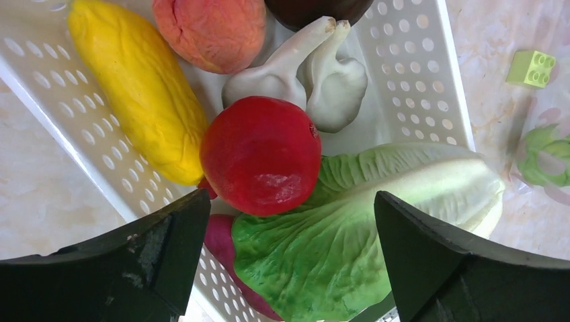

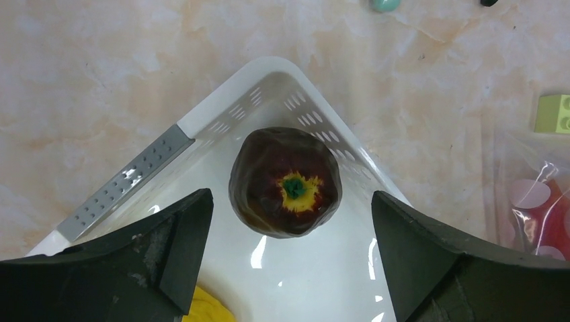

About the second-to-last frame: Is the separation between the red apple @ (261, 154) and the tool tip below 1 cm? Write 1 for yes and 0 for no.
0
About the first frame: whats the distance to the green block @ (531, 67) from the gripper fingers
The straight-line distance between the gripper tips and the green block @ (531, 67) is 31.2 cm.
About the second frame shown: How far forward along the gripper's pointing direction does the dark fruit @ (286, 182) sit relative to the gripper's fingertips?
Along where the gripper points, the separation between its tips and the dark fruit @ (286, 182) is 0.6 cm.
